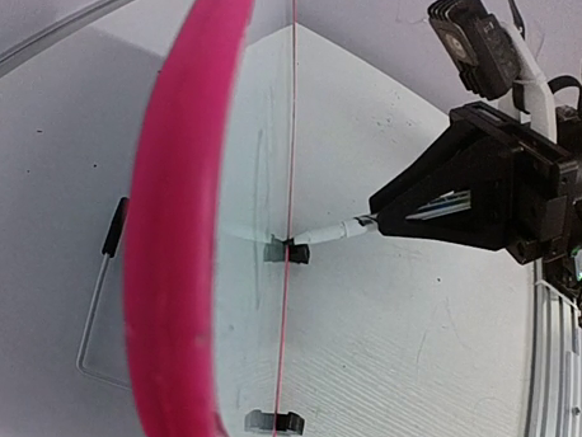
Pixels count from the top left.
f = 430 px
Input: distance from camera to the spot at (102, 46)?
Output: Roughly 48.2 centimetres
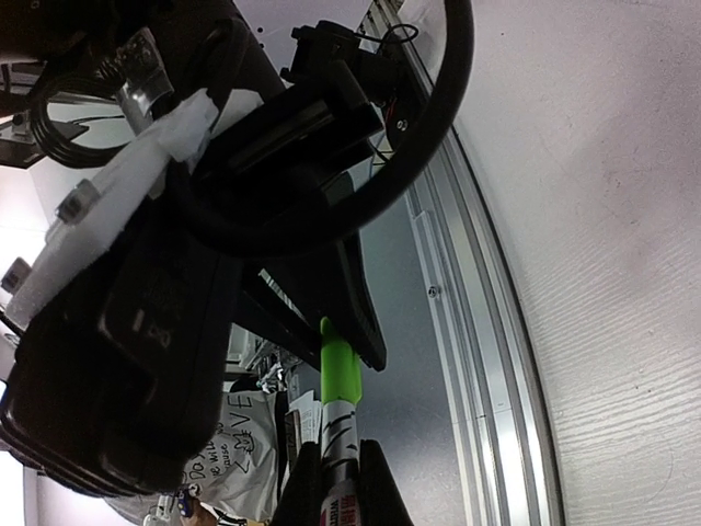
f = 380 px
Input: distance from camera to the spot at (420, 344)?
Output: Roughly 36.6 centimetres
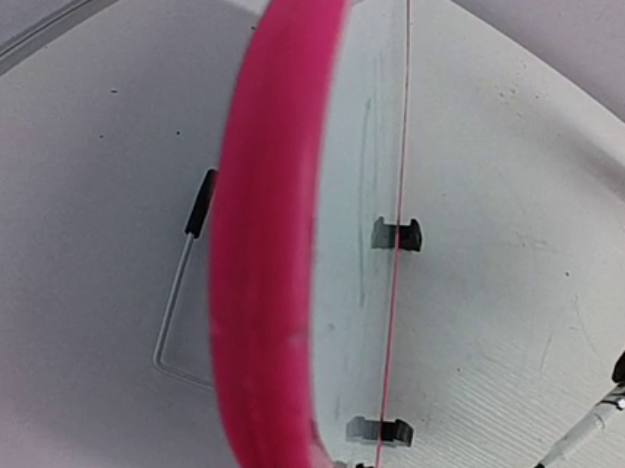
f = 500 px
Input: distance from camera to the spot at (204, 29)?
Output: Roughly 47.3 centimetres
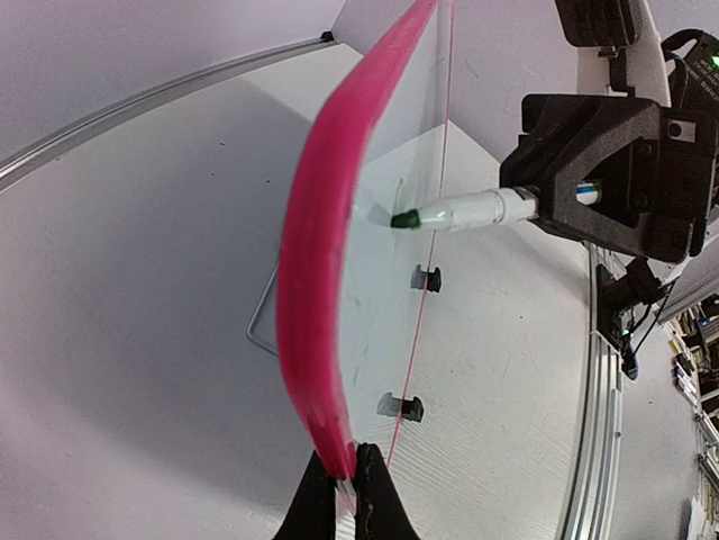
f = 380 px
Input: distance from camera to the spot at (609, 297)?
Output: Roughly 61.1 centimetres
